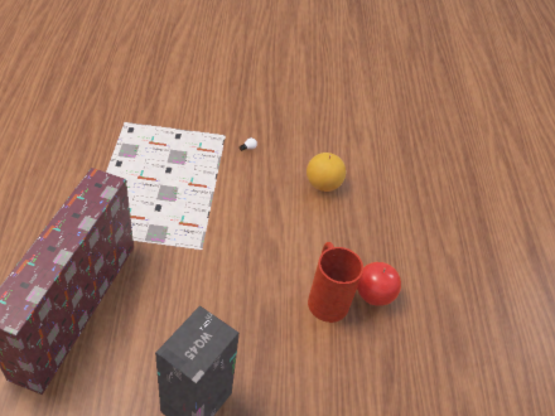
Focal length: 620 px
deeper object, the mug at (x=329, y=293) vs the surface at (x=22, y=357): the mug at (x=329, y=293)
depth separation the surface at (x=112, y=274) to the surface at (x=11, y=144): 7.5 inches
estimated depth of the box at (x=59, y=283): 31.8 inches
